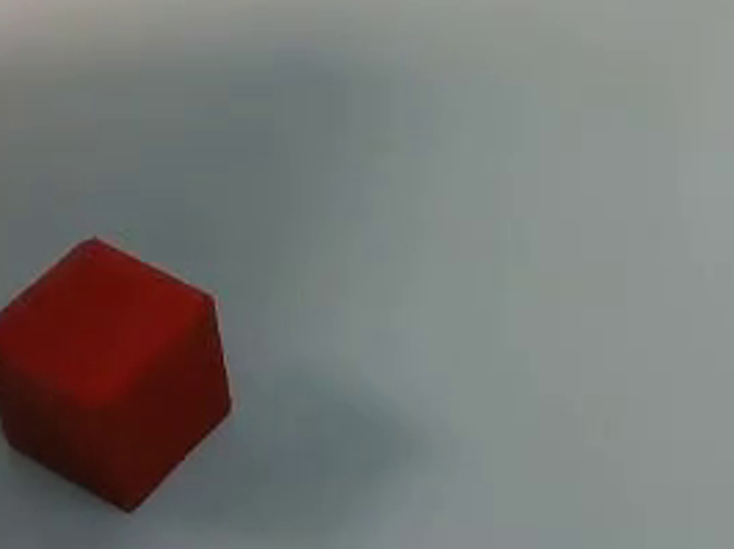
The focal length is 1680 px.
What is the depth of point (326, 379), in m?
0.53
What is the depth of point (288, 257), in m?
0.56
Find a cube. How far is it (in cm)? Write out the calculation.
Position in the image: (108, 373)
Edge pixels: (28, 288), (192, 451)
Apparent span = √((192 − 28)² + (451 − 288)²) = 231 px
Physical span ≈ 6.8 cm
Depth = focal length × physical span ÷ apparent span = 1680 × 6.8 ÷ 231 = 49.5 cm
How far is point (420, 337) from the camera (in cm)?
53.8
